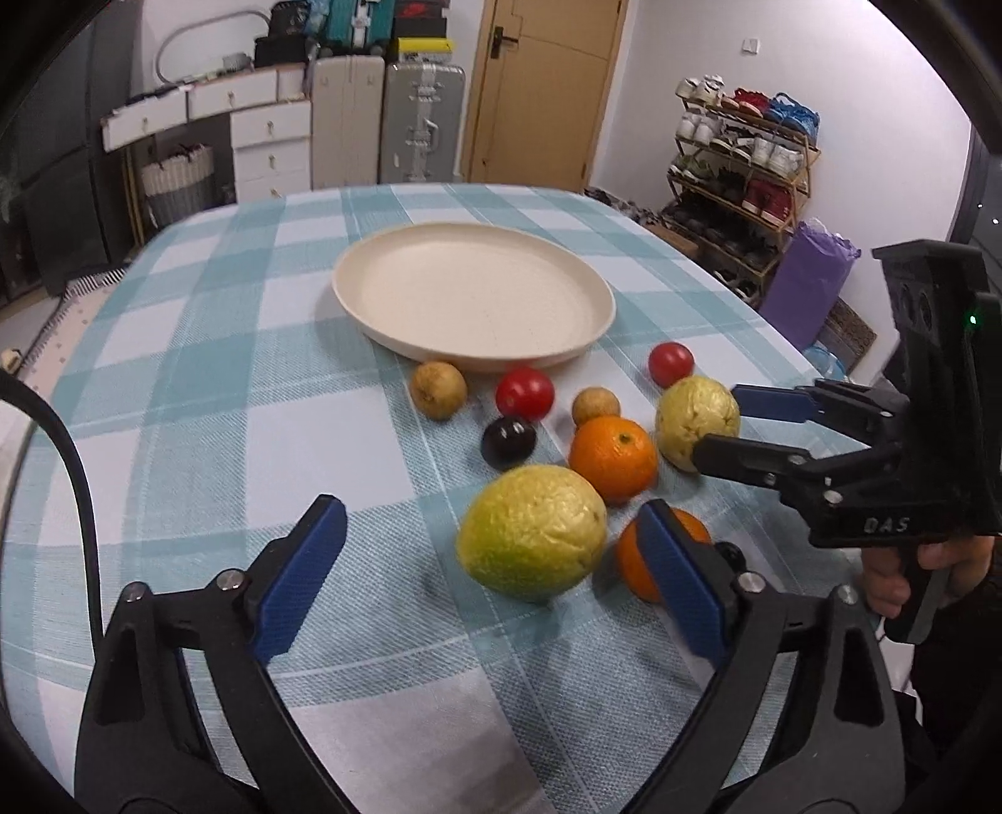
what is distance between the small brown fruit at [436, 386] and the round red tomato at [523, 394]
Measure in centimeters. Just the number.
4.7
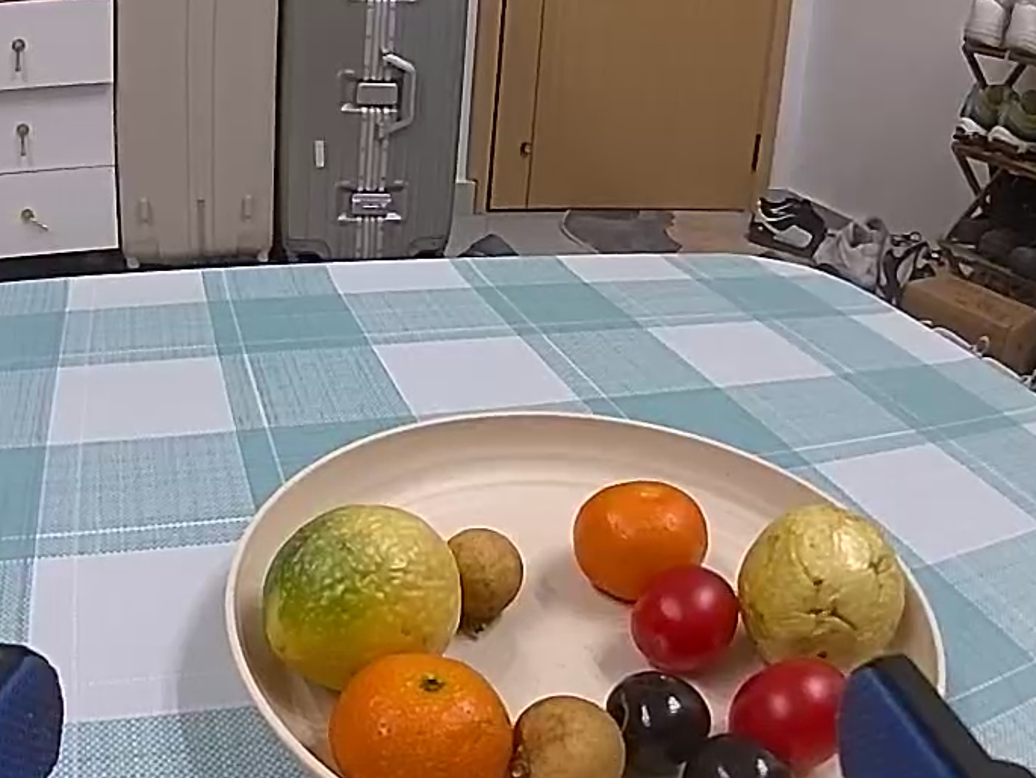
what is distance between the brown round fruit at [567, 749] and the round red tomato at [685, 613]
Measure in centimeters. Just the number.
7.1
